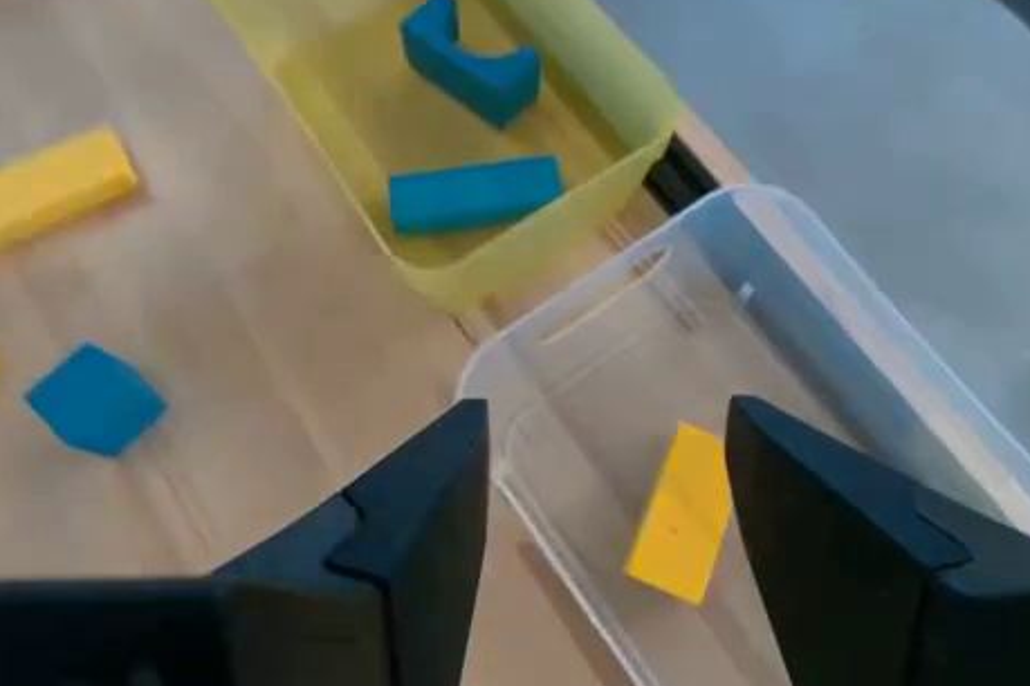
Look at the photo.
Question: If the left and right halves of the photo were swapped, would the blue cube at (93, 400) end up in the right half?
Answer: Yes.

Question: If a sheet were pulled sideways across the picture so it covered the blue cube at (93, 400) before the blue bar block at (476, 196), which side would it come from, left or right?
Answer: Left.

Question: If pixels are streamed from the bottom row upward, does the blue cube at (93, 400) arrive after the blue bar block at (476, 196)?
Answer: No.

